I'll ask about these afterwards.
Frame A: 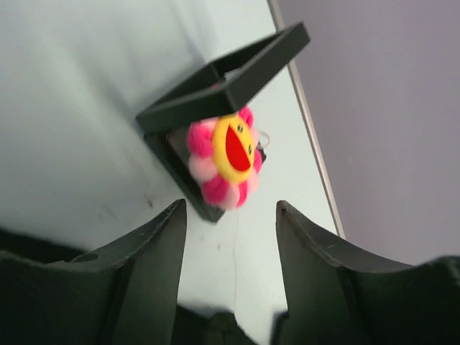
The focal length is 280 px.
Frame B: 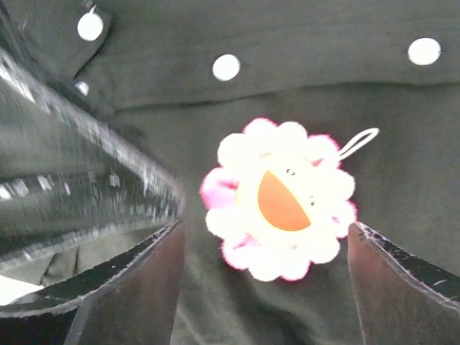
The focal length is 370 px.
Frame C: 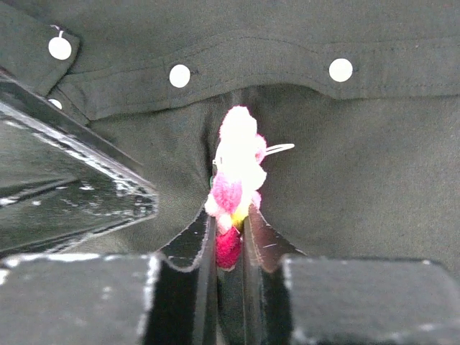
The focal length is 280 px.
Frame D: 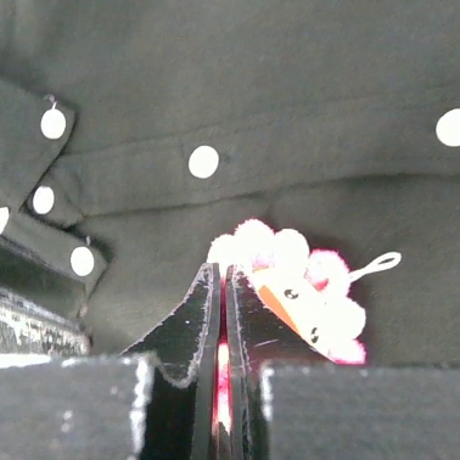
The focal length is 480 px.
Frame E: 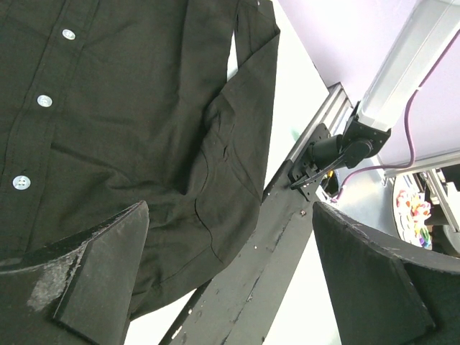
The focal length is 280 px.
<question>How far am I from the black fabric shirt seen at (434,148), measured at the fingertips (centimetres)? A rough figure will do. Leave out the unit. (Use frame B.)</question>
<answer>9</answer>
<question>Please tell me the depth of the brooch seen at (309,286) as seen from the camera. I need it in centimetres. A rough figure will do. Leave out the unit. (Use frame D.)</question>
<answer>16</answer>
